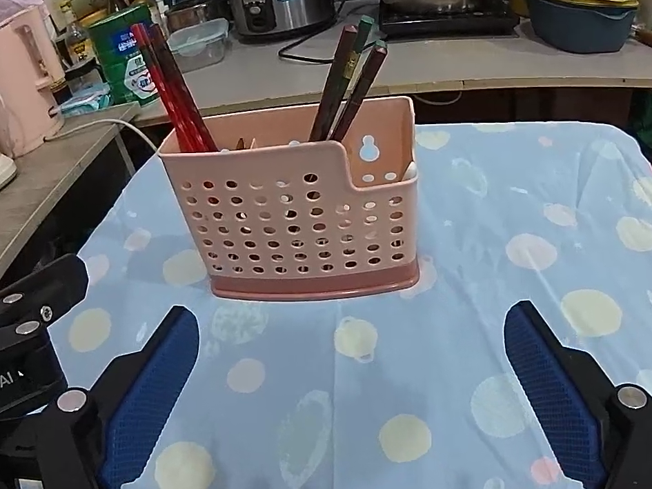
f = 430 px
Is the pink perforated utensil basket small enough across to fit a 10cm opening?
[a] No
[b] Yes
[a] No
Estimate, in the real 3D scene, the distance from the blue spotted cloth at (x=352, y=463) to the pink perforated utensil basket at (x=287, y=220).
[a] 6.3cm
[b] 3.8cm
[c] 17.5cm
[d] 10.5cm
[c] 17.5cm
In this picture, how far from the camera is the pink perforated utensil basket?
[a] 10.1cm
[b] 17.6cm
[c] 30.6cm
[c] 30.6cm
